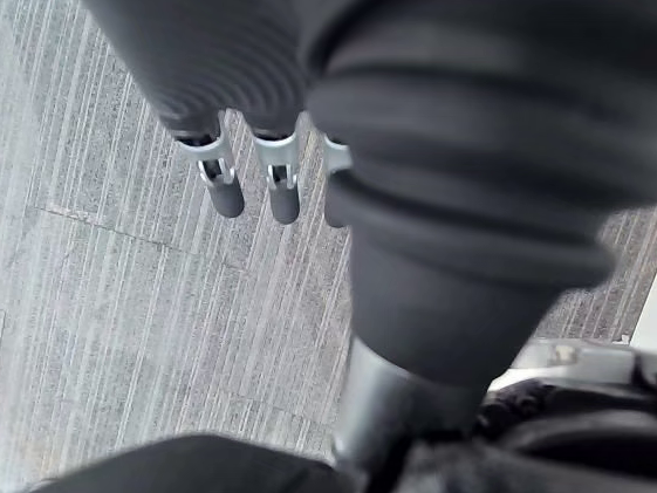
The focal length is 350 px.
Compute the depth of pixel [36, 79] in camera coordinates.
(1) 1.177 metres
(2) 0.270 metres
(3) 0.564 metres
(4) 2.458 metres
3
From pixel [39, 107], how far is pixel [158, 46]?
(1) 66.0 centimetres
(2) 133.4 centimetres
1
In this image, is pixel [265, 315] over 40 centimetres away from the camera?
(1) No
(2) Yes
2
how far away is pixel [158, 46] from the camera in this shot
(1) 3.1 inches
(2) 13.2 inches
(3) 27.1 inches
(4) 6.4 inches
1
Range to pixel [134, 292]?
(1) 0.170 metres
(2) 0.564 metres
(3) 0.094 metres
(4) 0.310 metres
2
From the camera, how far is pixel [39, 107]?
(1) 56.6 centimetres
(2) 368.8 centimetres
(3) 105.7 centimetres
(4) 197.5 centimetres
1
